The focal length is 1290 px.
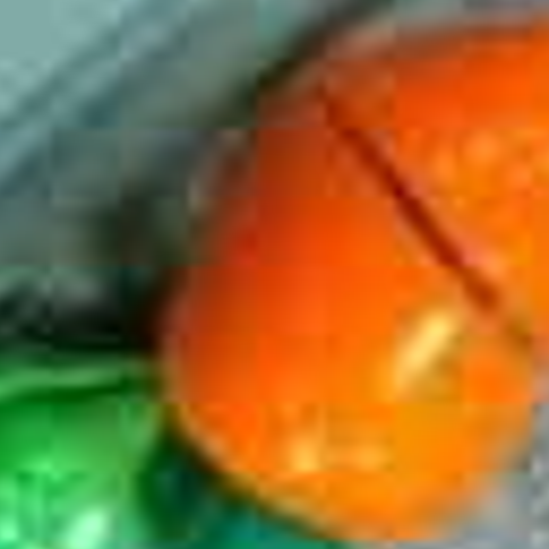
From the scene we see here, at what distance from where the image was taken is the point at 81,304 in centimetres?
14.7

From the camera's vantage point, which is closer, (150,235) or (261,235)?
(261,235)

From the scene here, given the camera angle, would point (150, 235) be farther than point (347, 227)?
Yes

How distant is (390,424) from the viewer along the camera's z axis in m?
0.112

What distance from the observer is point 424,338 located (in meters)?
0.111

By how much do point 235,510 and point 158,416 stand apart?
0.046 feet

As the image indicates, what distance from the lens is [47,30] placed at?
8.89 inches

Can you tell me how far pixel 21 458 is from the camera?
0.128 meters

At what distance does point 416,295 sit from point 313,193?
1.3cm

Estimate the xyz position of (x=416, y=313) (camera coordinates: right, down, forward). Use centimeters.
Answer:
(1.2, 0.3, 11.1)

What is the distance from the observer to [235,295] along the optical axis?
117 mm

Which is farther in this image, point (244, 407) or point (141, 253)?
point (141, 253)

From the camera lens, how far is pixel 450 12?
138mm

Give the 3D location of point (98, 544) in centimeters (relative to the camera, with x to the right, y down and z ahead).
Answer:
(-1.8, 2.7, 13.1)

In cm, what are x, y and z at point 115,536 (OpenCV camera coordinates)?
(-1.6, 2.7, 13.2)

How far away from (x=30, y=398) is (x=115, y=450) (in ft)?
0.034

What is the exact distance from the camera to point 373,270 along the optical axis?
0.112 m

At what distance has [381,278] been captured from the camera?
0.112 m
